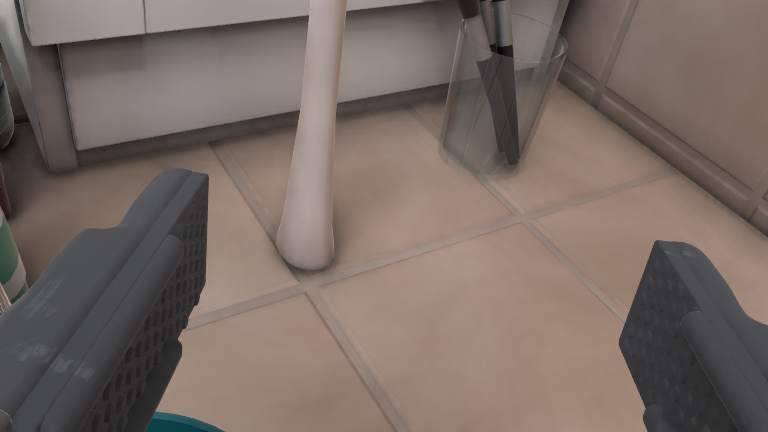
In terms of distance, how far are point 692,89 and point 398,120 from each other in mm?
206

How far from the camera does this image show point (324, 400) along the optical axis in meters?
0.315

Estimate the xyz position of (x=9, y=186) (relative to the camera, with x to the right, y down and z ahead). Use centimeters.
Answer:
(-21.2, -1.7, 39.3)

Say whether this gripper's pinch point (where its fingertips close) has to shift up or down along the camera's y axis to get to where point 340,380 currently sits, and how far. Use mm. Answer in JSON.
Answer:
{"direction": "down", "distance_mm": 67}

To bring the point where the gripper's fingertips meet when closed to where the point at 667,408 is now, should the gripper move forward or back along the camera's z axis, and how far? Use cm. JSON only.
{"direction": "back", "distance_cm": 2.3}

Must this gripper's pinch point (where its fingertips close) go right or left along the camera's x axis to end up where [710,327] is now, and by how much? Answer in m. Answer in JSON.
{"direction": "right", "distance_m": 0.047}

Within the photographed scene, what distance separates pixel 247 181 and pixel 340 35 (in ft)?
0.507

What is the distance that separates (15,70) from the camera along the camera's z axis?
442 mm

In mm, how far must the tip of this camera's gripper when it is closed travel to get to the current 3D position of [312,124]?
185

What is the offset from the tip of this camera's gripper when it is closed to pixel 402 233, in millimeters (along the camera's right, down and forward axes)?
(2, 0, 258)

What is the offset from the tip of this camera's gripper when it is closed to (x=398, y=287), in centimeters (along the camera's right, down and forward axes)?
(-0.1, 2.9, 22.3)

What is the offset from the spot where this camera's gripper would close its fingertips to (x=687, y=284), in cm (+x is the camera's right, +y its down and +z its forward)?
(4.9, 0.3, -2.1)

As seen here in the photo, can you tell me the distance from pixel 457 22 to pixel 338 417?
0.976 ft

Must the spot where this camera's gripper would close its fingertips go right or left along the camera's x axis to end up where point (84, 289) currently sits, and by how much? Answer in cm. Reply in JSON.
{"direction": "left", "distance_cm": 5.3}

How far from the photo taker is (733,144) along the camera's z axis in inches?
18.41

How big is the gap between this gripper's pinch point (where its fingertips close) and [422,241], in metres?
0.255

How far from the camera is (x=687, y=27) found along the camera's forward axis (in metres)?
0.476

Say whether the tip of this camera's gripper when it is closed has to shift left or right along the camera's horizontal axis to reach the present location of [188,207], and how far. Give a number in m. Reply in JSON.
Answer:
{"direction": "left", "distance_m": 0.046}

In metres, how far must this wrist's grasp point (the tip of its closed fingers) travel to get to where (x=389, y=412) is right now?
0.182

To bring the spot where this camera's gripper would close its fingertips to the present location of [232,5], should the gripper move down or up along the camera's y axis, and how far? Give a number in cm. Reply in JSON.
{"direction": "up", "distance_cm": 12.4}
